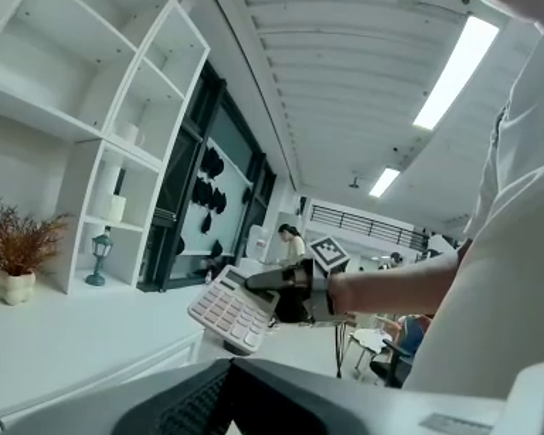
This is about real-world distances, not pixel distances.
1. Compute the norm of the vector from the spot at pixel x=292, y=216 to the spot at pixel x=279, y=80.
8.7 ft.
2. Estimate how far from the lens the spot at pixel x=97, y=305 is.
1.5 ft.
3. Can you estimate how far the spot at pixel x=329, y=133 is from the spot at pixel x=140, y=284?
10.3 ft.
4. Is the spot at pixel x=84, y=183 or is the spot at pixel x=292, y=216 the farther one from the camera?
The spot at pixel x=292, y=216.
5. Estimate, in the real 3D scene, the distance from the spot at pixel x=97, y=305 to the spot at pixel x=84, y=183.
1.3 ft.
